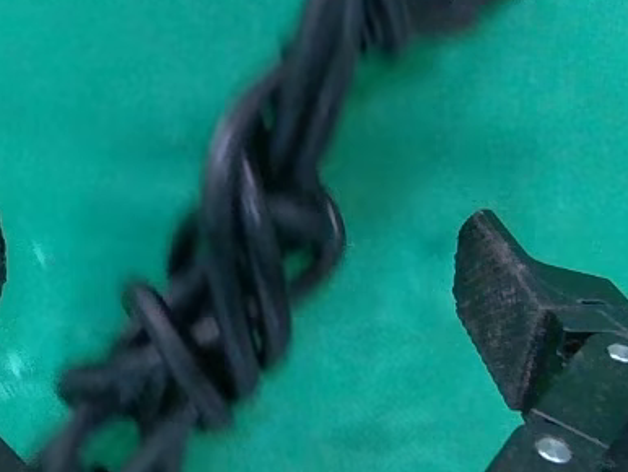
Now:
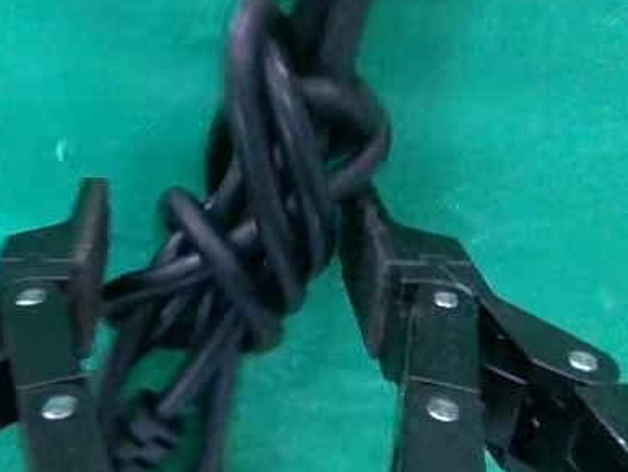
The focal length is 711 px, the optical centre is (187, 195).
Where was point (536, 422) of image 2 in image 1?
on the gripper
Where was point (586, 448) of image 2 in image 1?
on the gripper
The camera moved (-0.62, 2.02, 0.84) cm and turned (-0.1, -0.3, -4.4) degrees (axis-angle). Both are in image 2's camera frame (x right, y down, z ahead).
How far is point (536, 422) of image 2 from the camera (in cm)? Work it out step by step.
In image 1: it moves with the camera, so can't triangulate
Depth ≈ 11.3 cm
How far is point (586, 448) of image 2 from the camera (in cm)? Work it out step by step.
In image 1: it moves with the camera, so can't triangulate
Depth ≈ 10.1 cm
